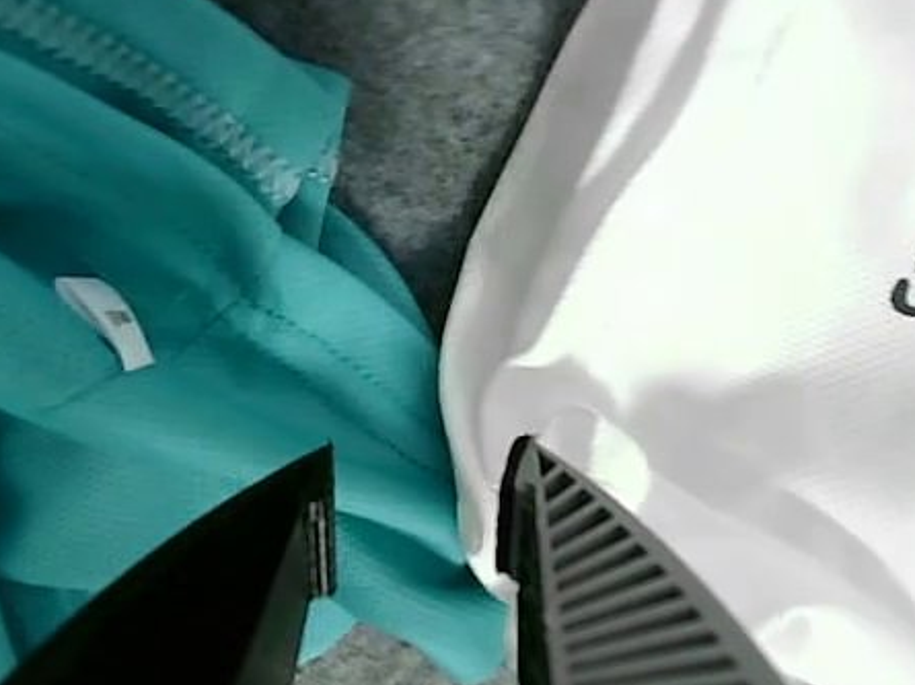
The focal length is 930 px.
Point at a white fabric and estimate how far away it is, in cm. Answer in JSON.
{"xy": [757, 223], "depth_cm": 15.7}
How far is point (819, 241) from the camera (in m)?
0.158
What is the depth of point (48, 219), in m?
0.138
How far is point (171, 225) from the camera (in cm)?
14.0
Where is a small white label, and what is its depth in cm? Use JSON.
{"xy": [89, 297], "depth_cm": 13.7}
